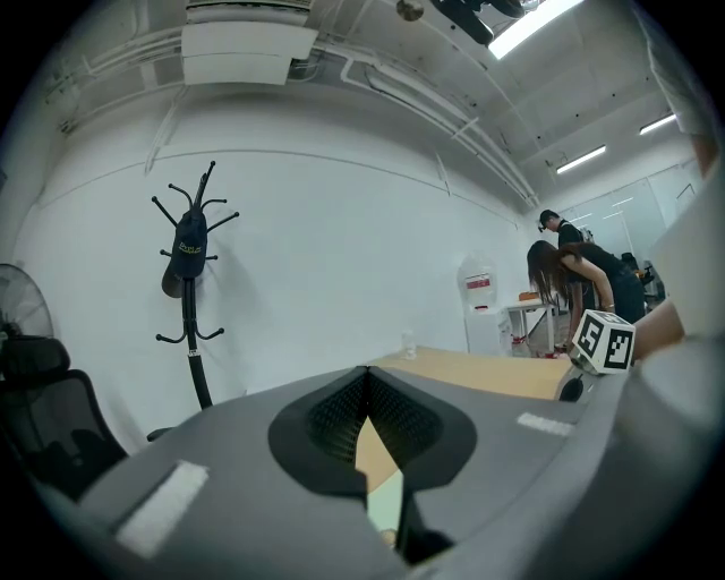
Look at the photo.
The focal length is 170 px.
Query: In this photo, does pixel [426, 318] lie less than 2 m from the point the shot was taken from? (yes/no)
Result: yes
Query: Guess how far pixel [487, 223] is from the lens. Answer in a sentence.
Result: From the lens, pixel [487, 223] is about 1929 mm away.
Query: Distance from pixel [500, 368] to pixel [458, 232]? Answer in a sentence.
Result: Measured in 3D, the distance from pixel [458, 232] to pixel [500, 368] is 1381 mm.
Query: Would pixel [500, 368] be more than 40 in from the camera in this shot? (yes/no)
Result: no
